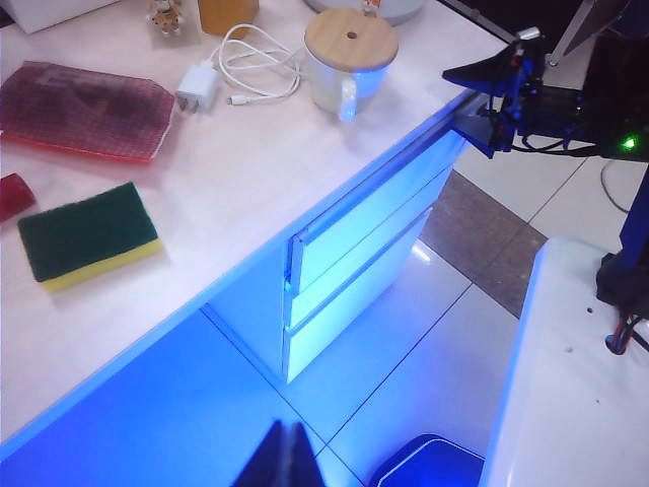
Which sits closer to the camera, the point at (579, 377) or the point at (466, 341), in this frame? -> the point at (579, 377)
How far into the scene is the point at (545, 300), counting from the camera? (Unit: inches) Roughly is fine. -> about 19 inches
the depth at the point at (423, 144)? (Unit: inches) Roughly is fine. -> about 24 inches
What distance separates the point at (343, 90) from the camera? (Unit: inches) Roughly is fine. -> about 19 inches
The point at (417, 18) — depth? (Unit: inches) Roughly is fine. -> about 27 inches
how far away is the point at (466, 341) from the point at (545, 300)
(Unit: inches) Roughly is fine. -> about 34 inches
